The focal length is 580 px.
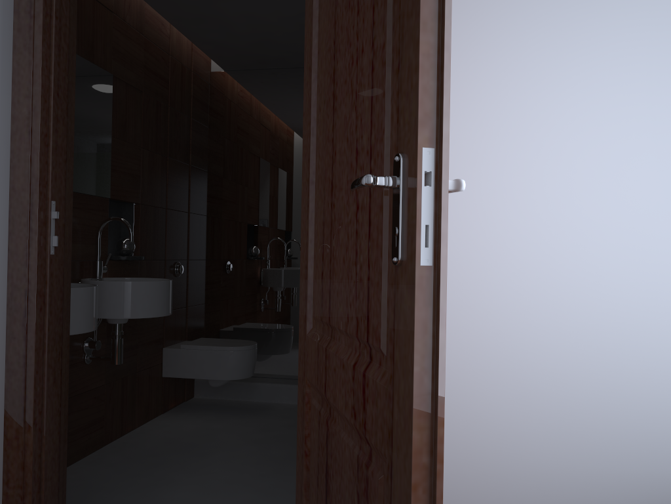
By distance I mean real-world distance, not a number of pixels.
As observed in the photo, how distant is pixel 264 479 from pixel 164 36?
2609 millimetres

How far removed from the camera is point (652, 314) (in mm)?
1242

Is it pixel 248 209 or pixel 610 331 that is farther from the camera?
pixel 248 209

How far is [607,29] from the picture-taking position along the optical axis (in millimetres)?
1265

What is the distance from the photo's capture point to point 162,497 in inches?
93.3

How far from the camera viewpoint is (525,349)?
129 cm

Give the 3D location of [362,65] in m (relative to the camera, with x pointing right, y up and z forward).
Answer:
(0.04, 0.29, 0.90)

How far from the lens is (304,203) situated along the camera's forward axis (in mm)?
1293

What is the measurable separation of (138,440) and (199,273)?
1.31m

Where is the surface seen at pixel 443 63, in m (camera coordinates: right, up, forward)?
(0.13, 0.22, 0.67)

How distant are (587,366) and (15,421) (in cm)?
137

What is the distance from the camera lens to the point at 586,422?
1.26 m

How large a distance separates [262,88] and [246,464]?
2.57 metres

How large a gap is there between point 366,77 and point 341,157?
0.17 metres

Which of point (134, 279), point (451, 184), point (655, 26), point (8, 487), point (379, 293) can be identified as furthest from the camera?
point (134, 279)

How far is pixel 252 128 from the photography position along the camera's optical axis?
4.15 m

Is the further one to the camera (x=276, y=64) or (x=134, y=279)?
(x=276, y=64)

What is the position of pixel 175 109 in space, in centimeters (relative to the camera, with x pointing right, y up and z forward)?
(-102, 90, 369)

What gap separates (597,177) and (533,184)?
0.13m

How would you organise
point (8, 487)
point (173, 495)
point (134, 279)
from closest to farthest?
point (8, 487)
point (173, 495)
point (134, 279)

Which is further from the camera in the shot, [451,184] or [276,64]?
[276,64]

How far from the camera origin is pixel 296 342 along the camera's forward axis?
407cm

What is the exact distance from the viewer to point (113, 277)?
2.93 m
